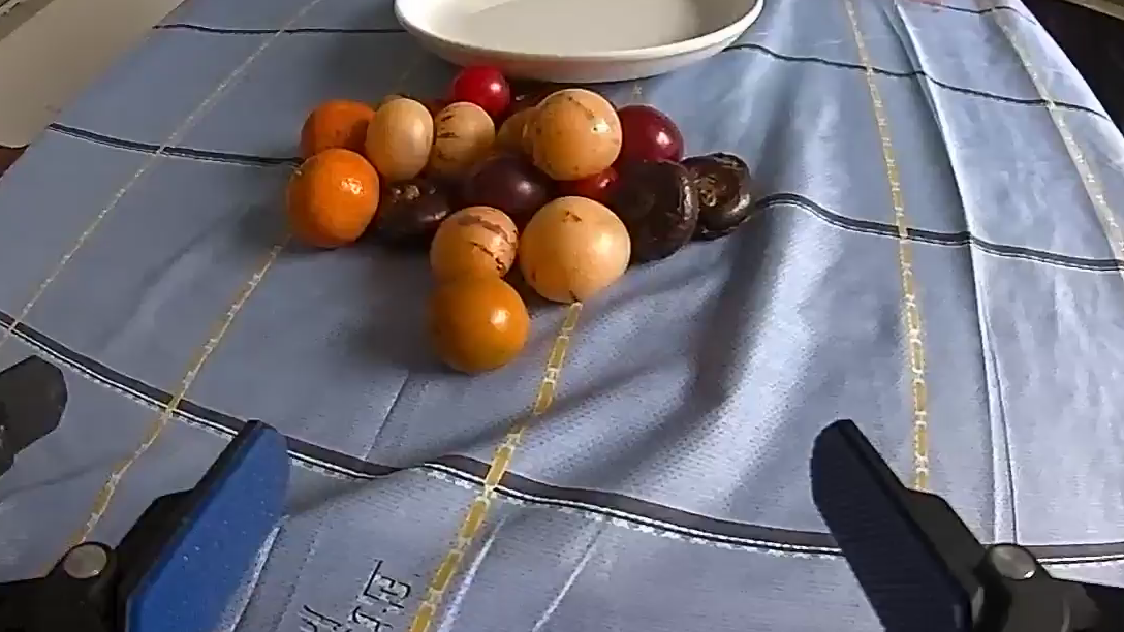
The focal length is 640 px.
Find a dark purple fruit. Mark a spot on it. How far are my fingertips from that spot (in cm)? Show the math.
Where the fingertips would meet: pixel (552, 426), depth ≈ 12.9 cm
Dark purple fruit: pixel (651, 197), depth ≈ 27.4 cm
Ahead = object depth − fingertip depth = 27.4 − 12.9 = 14.5 cm
Right of the fingertips ≈ 4.4 cm
Down from the fingertips ≈ -6.0 cm
Straight-line distance = √(ahead² + right² + down²) = √(14.5² + 4.4² + (-6.0)²) = 16.3 cm
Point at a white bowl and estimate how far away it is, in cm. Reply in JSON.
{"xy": [565, 6], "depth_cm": 46.2}
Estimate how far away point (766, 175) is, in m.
0.320
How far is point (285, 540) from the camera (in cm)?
19.3
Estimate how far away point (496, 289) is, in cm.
23.9
